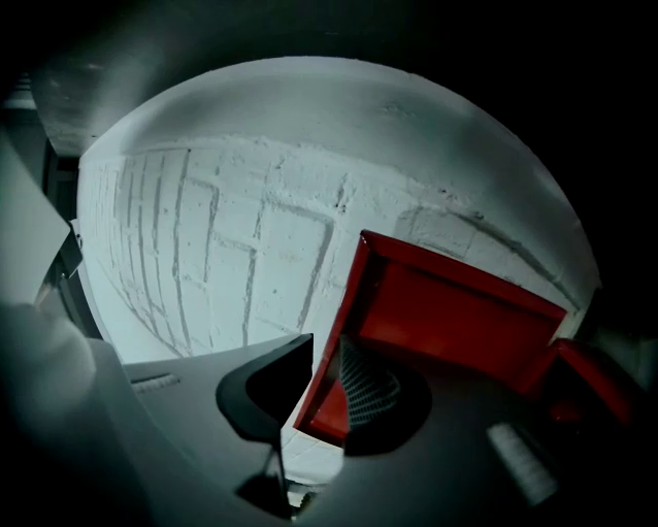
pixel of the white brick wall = [236, 238]
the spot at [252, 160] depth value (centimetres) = 11.5
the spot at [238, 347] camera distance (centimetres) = 18.1
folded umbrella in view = no
